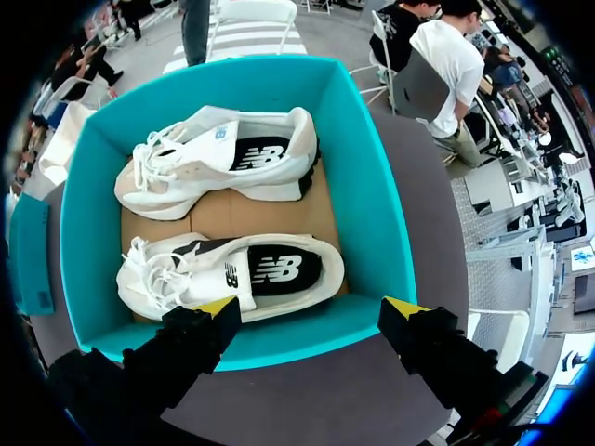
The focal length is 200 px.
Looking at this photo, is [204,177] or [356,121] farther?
[356,121]

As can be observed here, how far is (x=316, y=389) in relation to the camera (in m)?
0.239

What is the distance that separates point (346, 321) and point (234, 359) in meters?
0.100

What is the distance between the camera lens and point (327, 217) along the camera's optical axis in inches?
11.10

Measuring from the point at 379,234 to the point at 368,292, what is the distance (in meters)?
0.078

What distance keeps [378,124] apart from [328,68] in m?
0.201

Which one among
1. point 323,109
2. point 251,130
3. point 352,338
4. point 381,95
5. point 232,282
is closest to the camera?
point 352,338

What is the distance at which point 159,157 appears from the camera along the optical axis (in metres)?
0.156

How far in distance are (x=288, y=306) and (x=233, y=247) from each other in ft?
0.230

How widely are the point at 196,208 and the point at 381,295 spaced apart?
26.2cm

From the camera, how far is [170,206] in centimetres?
20.1

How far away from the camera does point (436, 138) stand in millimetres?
828

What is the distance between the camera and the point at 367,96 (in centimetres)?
135.1

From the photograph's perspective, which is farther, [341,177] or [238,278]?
[341,177]

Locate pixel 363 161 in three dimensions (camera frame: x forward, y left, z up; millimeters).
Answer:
(186, -54, 68)

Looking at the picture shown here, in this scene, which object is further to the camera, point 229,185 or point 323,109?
point 323,109

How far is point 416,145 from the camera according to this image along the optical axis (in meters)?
0.363

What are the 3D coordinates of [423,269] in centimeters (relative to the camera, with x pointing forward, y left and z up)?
(31.3, -20.7, -7.6)

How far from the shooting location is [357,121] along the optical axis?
17.9 centimetres

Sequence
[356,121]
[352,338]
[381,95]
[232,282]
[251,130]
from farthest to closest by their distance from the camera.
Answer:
[381,95] > [251,130] > [356,121] > [232,282] > [352,338]

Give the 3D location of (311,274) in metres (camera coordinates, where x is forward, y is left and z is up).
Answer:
(0.216, -0.001, -0.052)

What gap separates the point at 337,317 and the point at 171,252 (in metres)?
0.178

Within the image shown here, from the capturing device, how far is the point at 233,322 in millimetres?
97
